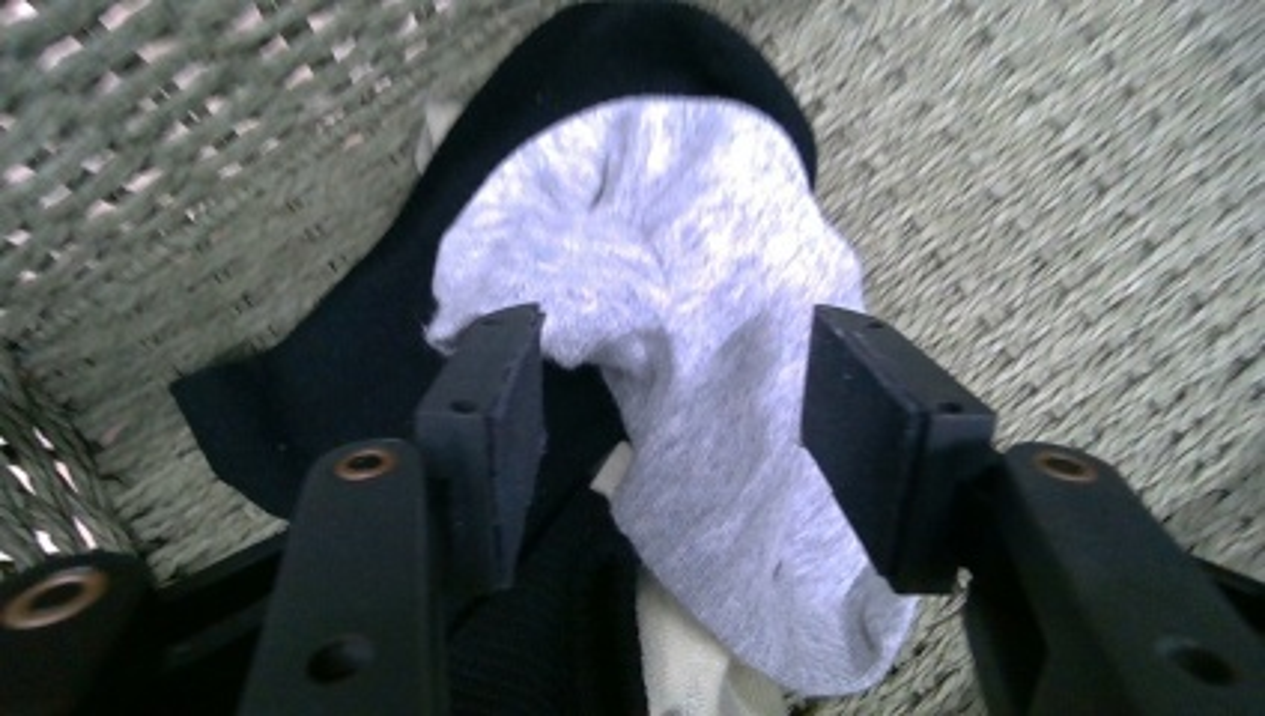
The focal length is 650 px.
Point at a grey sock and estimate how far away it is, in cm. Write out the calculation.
Pixel: (642, 225)
Edges: (615, 494), (856, 262)
Apparent size = sqrt((856 - 615)^2 + (494 - 262)^2) = 335 px
True size ≈ 6.6 cm
Depth = focal length * true size / apparent size = 650 * 6.6 / 335 = 12.8 cm
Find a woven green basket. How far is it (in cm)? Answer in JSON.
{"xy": [1042, 129], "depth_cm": 17.7}
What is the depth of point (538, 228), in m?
0.123
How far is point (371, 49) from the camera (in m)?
0.152
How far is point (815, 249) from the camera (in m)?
0.124
